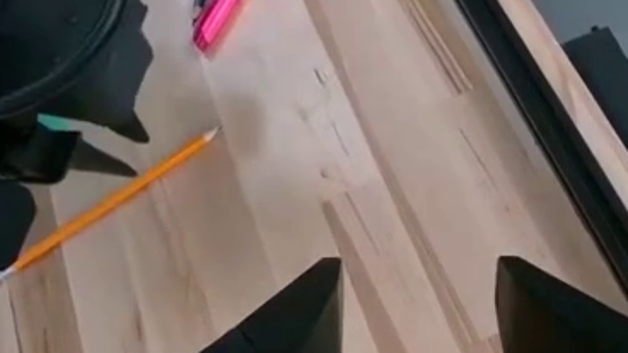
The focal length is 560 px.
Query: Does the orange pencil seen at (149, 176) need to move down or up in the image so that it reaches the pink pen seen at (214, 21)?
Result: up
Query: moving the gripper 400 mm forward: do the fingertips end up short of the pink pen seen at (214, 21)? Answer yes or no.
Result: no
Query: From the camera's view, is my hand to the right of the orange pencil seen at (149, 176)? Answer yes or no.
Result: yes
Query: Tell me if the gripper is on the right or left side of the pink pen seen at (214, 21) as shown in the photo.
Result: right
